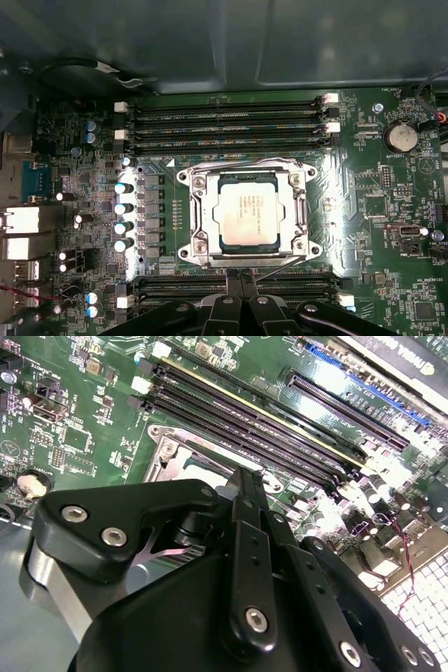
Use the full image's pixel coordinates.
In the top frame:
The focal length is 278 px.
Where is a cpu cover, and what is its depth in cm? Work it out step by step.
Position in the image: (198, 210)
Edges: (190, 214), (306, 211)
Apparent span = √((306 - 190)² + (214 - 211)²) = 116 px
True span ≈ 8.2 cm
Distance = focal length · true span / apparent span = 278 · 8.2 / 116 = 19.7 cm
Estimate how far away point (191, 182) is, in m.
0.20
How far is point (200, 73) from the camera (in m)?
0.18
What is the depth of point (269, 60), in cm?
16.7
